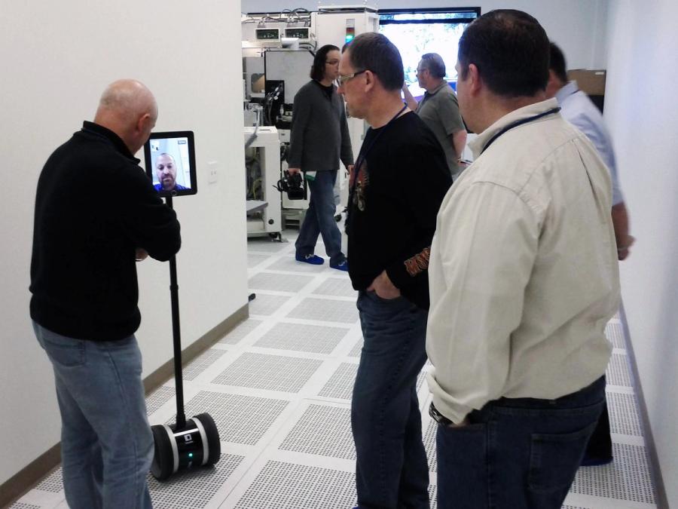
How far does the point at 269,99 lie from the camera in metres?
6.98

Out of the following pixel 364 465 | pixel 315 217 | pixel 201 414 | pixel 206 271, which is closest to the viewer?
pixel 364 465

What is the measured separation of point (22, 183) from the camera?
2.34 metres

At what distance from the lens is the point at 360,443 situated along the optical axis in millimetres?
2014

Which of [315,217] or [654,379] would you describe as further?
[315,217]

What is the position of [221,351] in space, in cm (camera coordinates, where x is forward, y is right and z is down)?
(380, -67, 55)

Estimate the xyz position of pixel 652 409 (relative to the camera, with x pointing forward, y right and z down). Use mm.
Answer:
(2754, 1295, 639)

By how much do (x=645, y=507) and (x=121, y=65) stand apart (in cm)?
271

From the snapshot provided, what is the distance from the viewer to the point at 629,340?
12.3 feet

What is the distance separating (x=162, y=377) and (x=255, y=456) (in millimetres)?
858

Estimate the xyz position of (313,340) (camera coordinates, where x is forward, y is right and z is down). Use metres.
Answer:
(3.99, -0.16, 0.51)

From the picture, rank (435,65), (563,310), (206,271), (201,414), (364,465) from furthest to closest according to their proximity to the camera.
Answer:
(435,65)
(206,271)
(201,414)
(364,465)
(563,310)

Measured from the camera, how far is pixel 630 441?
2.82 meters

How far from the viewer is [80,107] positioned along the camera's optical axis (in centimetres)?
263

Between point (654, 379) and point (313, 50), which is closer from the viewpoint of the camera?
point (654, 379)

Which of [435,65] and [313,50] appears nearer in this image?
[435,65]

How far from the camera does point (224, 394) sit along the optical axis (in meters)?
3.28

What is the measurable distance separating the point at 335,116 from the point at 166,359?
8.66 feet

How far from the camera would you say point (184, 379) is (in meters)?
3.43

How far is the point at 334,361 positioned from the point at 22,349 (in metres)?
1.72

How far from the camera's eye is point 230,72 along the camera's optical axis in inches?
154

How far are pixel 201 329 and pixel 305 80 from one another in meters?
3.99

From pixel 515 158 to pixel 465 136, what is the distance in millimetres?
3668
